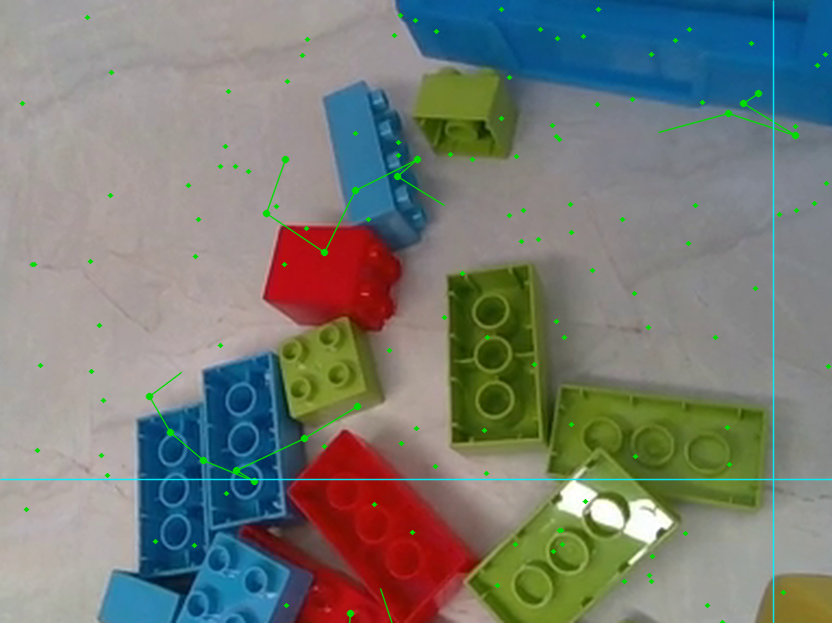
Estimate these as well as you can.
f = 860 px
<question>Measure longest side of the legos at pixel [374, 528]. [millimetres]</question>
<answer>approx. 67 millimeters</answer>
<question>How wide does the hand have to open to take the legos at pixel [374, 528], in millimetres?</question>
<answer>approx. 34 millimeters</answer>
